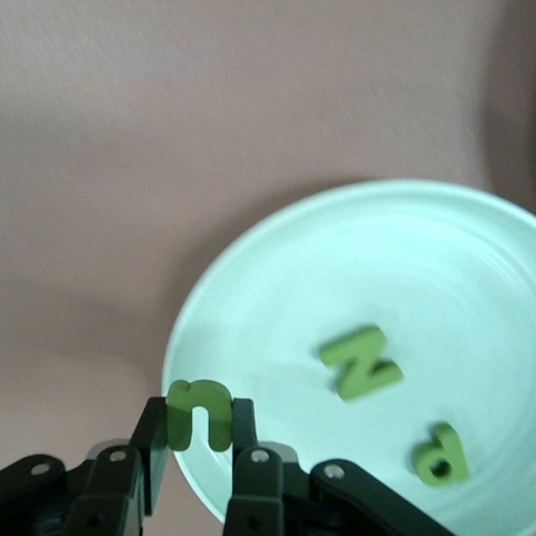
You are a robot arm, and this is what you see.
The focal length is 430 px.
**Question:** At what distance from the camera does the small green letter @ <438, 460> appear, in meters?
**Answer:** 0.217 m

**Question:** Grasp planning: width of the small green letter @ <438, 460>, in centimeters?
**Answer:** 2.4 cm

